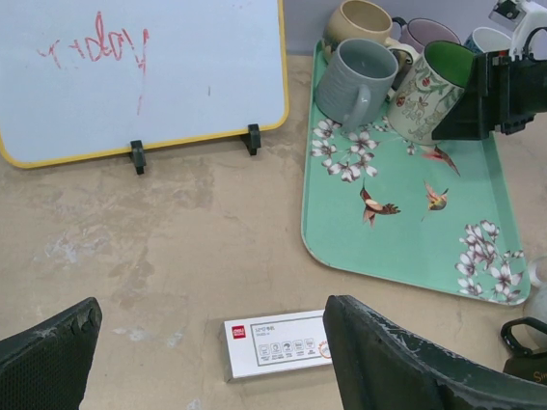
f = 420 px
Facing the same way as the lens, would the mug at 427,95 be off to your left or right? Right
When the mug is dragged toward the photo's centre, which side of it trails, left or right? Right
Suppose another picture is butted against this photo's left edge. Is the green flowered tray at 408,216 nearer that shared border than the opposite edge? No
